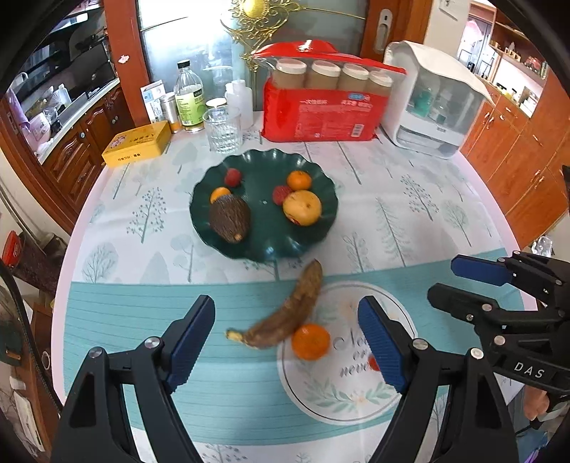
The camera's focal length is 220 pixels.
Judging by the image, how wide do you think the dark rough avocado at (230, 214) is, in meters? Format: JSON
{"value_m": 0.063}
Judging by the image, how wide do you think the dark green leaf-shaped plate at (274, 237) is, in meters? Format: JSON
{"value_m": 0.239}
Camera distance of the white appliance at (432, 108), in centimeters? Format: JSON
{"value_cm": 38.2}
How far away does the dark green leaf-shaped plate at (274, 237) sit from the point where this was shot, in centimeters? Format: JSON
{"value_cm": 33.0}
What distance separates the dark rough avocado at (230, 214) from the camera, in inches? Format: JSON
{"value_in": 11.3}
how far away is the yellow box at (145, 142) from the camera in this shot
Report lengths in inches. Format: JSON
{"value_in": 15.7}
